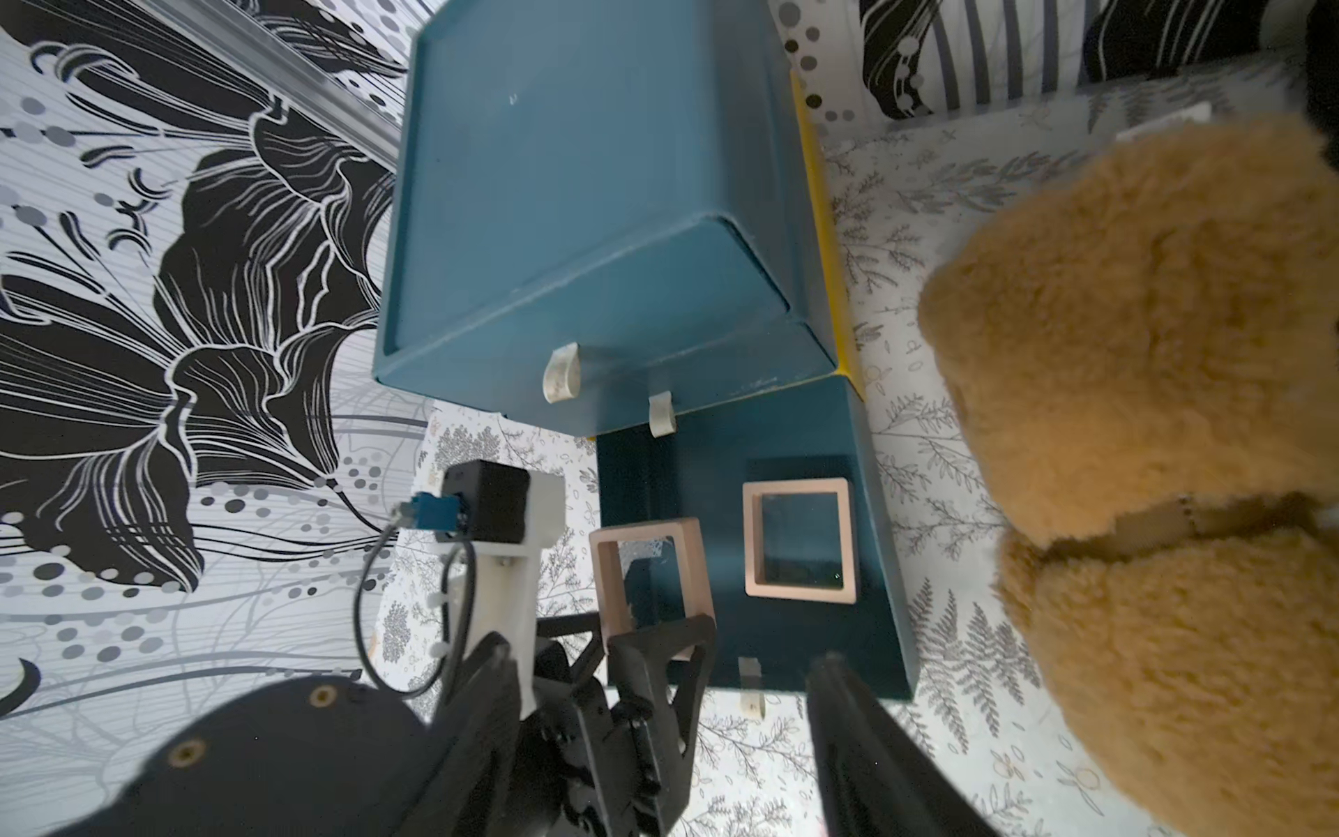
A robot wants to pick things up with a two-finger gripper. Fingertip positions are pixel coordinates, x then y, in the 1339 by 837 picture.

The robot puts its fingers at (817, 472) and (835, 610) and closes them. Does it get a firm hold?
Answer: Yes

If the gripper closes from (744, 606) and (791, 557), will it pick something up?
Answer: Yes

